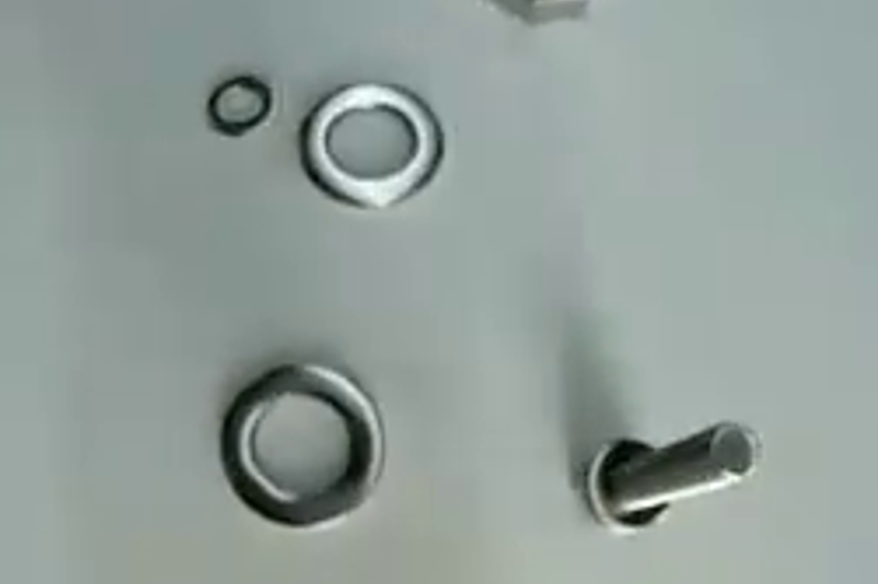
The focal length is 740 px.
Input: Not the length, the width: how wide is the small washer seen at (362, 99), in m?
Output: Probably around 0.034m.
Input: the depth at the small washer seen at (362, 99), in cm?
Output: The small washer seen at (362, 99) sits about 18.2cm away.
